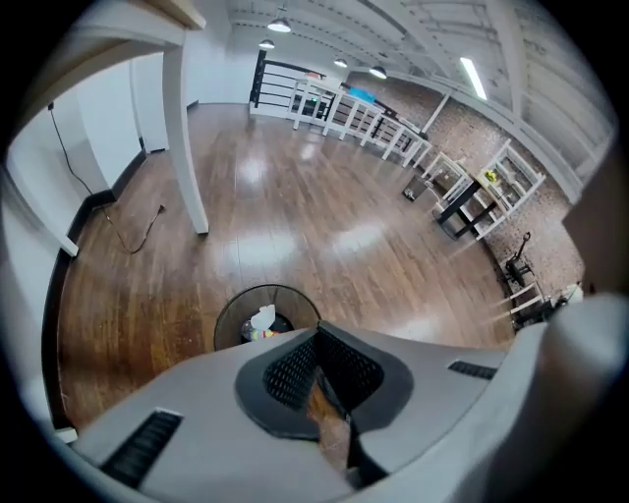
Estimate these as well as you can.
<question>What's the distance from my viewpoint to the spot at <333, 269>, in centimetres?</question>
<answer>73 cm</answer>
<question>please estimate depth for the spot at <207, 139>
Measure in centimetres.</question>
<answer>108 cm</answer>
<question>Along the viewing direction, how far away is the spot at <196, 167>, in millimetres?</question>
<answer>820 mm</answer>
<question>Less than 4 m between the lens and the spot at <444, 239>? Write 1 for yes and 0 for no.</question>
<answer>1</answer>
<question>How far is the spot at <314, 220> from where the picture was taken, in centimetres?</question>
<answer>88 cm</answer>
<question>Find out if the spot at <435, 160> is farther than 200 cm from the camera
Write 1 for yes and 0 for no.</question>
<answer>1</answer>
